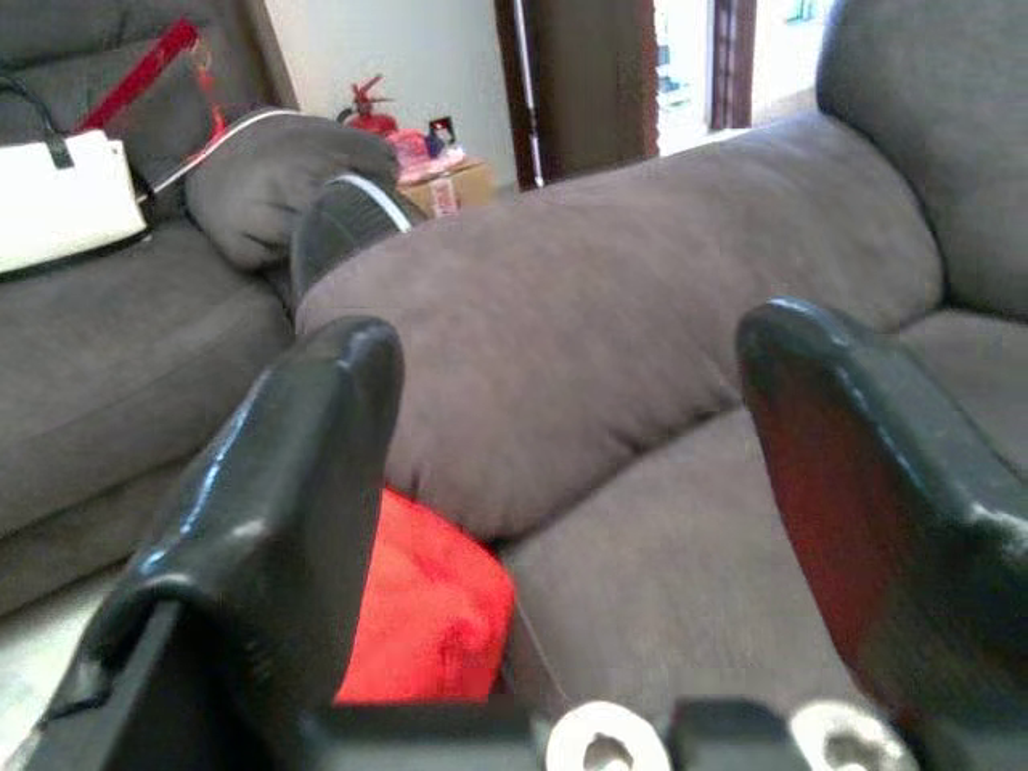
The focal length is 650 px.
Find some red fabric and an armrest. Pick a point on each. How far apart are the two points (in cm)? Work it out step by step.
Red fabric: at (437, 606), depth ≈ 32.9 cm
Armrest: at (248, 193), depth ≈ 89.7 cm
Difference in the image plane ≈ 48.7 cm
Depth difference = 89.7 - 32.9 = 56.8 cm
Distance = √(difference in the image plane² + depth difference²) = √(48.7² + 56.8²) = 74.8 cm
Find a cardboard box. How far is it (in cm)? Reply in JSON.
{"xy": [466, 185], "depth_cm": 124.9}
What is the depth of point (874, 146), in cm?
62.2
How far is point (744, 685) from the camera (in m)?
0.318
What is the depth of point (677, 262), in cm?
49.3
